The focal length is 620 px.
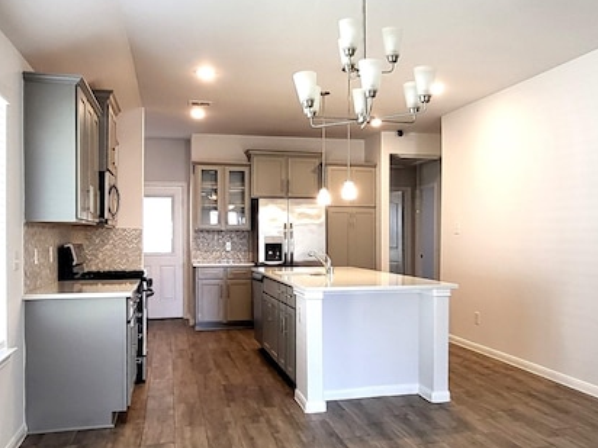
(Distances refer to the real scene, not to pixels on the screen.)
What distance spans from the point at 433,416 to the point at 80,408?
7.38 ft

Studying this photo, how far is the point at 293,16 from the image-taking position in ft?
12.8

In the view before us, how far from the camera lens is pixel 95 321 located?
3.98 meters

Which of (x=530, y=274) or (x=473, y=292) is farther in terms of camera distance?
(x=473, y=292)

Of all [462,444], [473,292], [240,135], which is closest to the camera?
[462,444]

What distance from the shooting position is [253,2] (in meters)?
3.67

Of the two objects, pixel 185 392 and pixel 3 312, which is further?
pixel 185 392

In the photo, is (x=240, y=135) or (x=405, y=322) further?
(x=240, y=135)

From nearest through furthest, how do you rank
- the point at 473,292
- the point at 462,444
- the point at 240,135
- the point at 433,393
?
the point at 462,444
the point at 433,393
the point at 473,292
the point at 240,135

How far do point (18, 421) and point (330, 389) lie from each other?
2019 millimetres

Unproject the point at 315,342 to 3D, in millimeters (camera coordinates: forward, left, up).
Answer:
(4220, -118, -812)

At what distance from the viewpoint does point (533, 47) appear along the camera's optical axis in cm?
438

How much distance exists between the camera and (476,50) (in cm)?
447

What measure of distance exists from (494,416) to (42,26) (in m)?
3.60

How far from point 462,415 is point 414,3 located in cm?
264

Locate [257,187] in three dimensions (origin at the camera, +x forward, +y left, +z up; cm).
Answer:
(806, 52, 46)

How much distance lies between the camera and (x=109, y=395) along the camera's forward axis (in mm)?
3998

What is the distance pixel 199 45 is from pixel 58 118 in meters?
1.13

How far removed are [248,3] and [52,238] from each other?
2.58 m

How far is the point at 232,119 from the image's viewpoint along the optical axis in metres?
7.32

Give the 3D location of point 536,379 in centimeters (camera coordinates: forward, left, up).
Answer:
(499, -197, -129)

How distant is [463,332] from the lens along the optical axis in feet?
21.3

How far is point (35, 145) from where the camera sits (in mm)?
3935
